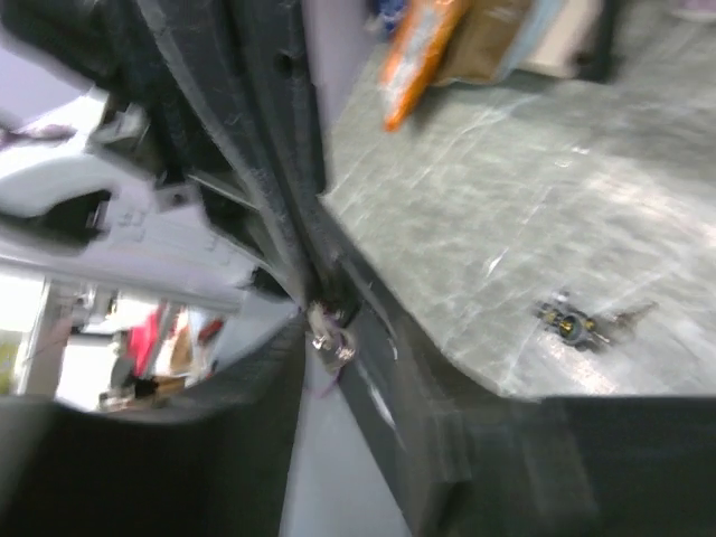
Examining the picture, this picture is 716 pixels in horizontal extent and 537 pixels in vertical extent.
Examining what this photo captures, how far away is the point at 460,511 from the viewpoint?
6.1 cm

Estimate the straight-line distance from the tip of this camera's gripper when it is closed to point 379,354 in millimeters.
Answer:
438

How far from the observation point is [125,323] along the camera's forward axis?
1452 millimetres

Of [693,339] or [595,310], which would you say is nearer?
[693,339]

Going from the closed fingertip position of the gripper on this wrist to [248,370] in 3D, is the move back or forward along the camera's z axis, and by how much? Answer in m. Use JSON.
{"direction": "back", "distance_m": 0.056}

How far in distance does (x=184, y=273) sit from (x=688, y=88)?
0.81 metres

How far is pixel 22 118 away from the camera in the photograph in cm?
60.6

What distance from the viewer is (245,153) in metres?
0.14

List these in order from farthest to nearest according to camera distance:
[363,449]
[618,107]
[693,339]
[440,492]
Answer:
[363,449] > [618,107] > [693,339] > [440,492]

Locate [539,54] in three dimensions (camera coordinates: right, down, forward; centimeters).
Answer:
(17.5, -21.4, 44.0)

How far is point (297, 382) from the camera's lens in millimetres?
130

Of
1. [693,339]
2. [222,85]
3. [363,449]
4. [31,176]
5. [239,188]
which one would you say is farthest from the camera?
[363,449]

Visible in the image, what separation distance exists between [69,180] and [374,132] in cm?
47.5

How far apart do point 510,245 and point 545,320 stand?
9.3 centimetres

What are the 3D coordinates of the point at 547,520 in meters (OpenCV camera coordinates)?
(0.014, 0.020, 0.034)

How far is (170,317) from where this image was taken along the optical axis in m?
1.43

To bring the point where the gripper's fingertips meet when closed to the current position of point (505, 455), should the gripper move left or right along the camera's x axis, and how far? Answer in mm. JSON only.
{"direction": "right", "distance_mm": 19}

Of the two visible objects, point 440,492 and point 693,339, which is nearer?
point 440,492

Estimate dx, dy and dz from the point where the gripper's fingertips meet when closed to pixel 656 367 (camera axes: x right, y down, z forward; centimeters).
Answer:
(22.3, 5.8, 17.7)

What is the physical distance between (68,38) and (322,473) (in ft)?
1.89

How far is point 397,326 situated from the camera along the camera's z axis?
0.57 m

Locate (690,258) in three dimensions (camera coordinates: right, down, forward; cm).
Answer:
(24.3, -0.5, 32.6)

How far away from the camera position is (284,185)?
5.57 inches

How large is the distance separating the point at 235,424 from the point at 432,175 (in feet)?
1.78

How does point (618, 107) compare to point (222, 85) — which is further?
point (618, 107)

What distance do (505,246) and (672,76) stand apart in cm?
20.3

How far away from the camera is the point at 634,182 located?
37.2 centimetres
